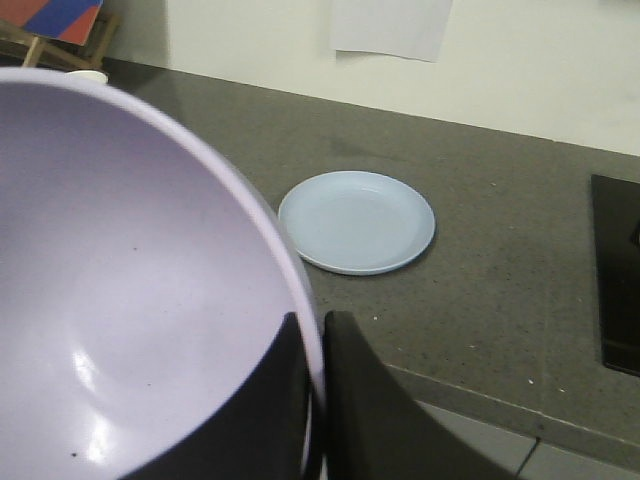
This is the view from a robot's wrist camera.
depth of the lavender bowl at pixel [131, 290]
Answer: I'd say 16.6 cm.
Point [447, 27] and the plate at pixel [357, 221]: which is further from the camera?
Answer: Point [447, 27] is the farther one.
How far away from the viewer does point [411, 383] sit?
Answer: Depth: 56.8 cm.
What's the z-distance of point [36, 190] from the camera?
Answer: I'd estimate 14.9 cm.
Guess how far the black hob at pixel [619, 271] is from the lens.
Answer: About 68.1 cm from the camera.
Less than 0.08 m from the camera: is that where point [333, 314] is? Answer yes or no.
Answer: no
